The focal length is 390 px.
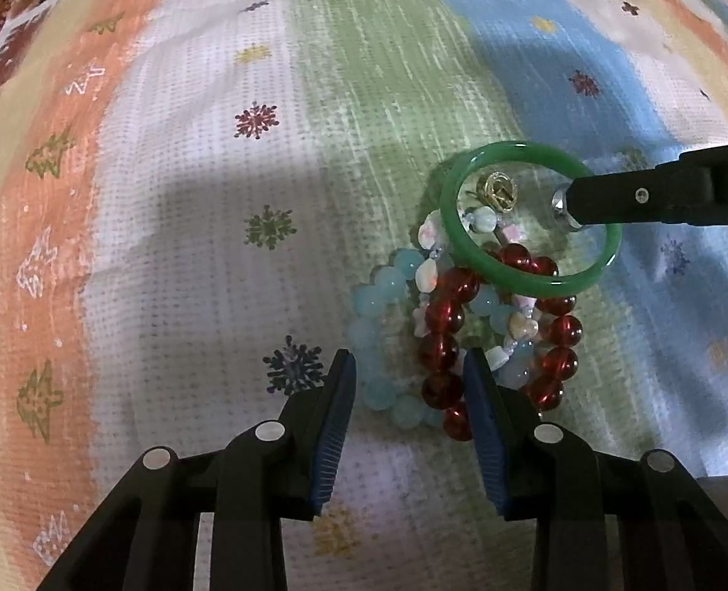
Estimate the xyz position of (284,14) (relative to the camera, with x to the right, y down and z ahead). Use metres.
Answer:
(-0.058, -0.182, 0.200)

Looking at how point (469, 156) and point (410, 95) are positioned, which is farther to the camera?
point (410, 95)

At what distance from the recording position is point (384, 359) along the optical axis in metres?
0.136

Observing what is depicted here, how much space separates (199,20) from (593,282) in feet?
0.948

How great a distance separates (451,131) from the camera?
0.168 m

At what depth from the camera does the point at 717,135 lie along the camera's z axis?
0.177 m

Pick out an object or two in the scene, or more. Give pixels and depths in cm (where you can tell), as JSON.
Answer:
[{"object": "pale blue bead bracelet", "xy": [379, 336]}, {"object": "shell bracelet", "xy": [518, 324]}, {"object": "red bead bracelet", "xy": [446, 318]}, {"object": "green bangle", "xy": [462, 239]}, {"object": "gold ring", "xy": [496, 188]}, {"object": "striped cloth", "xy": [213, 229], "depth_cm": 15.0}]

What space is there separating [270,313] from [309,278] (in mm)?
20

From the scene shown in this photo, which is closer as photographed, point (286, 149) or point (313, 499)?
point (313, 499)

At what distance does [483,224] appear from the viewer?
5.92 inches

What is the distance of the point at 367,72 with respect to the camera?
18.1 centimetres

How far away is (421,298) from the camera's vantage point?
14.1 cm

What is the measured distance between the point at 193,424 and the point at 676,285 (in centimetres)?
22.1

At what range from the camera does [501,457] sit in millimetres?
74

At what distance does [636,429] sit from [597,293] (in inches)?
2.48

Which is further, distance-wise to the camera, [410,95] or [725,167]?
[410,95]

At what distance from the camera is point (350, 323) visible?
14.0 cm

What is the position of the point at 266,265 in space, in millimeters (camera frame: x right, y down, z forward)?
(-38, -11, 146)
